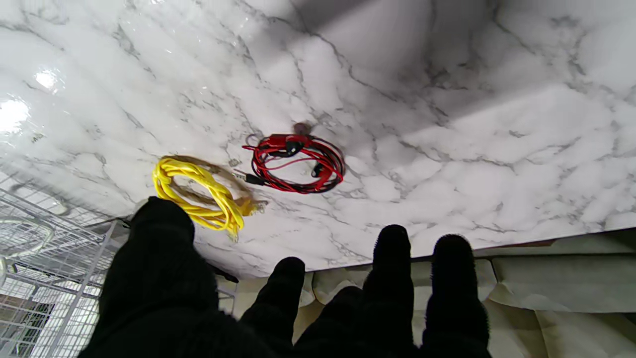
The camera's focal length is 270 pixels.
<question>How much extra distance from the camera does the spot at pixel <383, 159> have compared with the spot at pixel <521, 96>, in mm? Number only.</question>
<answer>56</answer>
<question>Which would the camera see as farther away: the spot at pixel <63, 182> or the spot at pixel <359, 26>?</question>
<answer>spot at pixel <63, 182></answer>
<question>Estimate depth: the spot at pixel <622, 68>. (Unit: mm) Number only.</question>
<answer>157</answer>
<question>Depth of the spot at pixel <398, 134> from the viewer, in mm? Number only.</question>
<answer>208</answer>
<question>Report the point-to-point distance between the spot at pixel <622, 68> and the spot at pixel <63, 182>. (Unit: mm) Number only.</question>
<answer>463</answer>
<question>What distance is there between the spot at pixel <359, 26> and the spot at pixel <383, 159>, in mm? Number only.</question>
<answer>112</answer>
<question>what depth is the spot at pixel <622, 80> at
(Unit: mm) Number only.</question>
<answer>163</answer>
